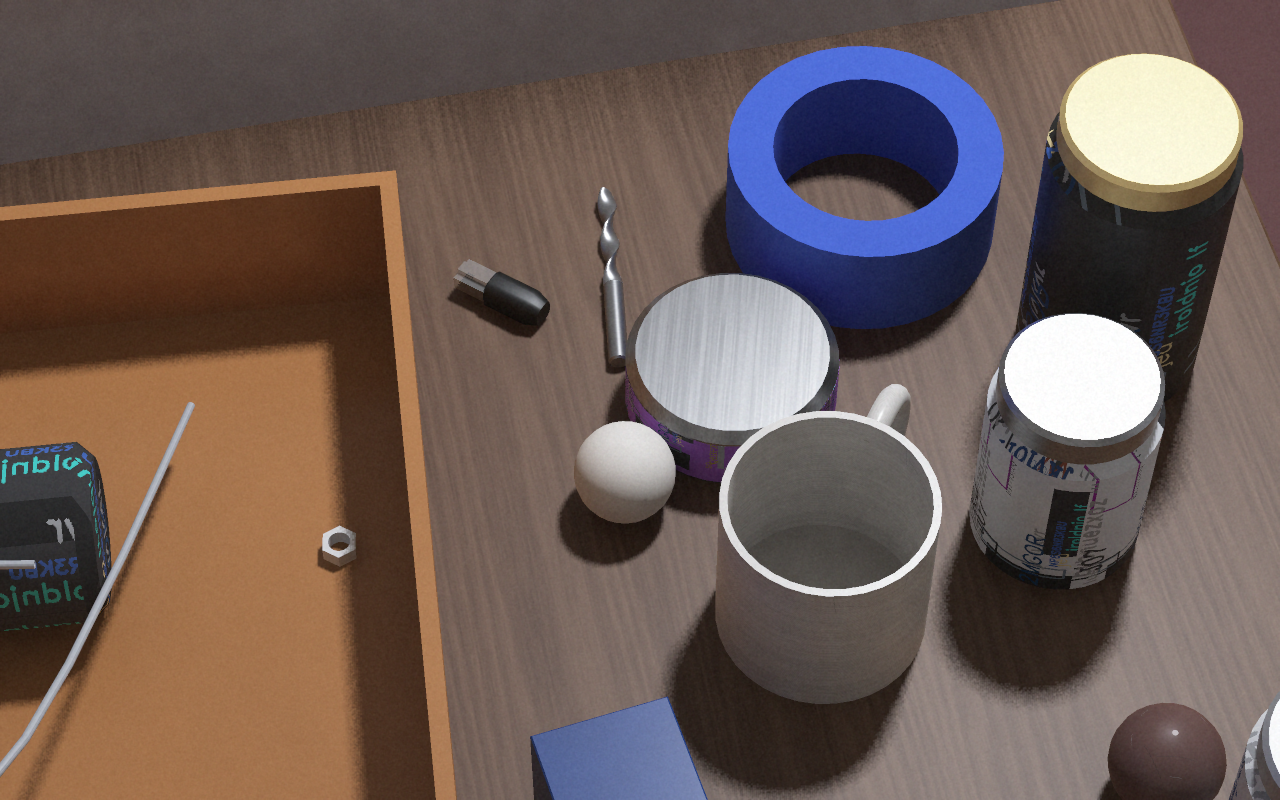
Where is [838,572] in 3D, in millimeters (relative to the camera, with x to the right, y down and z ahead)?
(77, 67, 1178)

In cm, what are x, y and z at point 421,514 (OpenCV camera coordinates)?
(-8.0, 4.2, 110.9)

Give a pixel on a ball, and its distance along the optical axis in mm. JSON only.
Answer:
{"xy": [624, 472], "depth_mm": 1167}

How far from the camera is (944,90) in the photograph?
126.4cm

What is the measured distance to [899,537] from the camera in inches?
46.09

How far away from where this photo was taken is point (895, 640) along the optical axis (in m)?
1.13

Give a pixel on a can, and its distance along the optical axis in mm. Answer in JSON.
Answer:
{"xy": [726, 366], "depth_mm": 1198}

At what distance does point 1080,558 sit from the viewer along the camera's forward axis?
115.4cm

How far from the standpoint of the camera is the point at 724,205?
50.80 inches

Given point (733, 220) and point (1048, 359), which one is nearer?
point (1048, 359)

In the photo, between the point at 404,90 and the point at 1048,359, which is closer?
the point at 1048,359

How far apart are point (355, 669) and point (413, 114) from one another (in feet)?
0.92

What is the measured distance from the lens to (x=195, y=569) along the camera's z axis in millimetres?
1181

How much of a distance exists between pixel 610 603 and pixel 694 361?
0.336 feet

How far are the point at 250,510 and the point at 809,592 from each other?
24.2cm

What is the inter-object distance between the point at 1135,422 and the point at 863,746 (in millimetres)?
159

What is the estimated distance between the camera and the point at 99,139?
144.6 cm

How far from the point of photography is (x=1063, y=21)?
4.433 feet

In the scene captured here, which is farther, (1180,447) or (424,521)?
(1180,447)
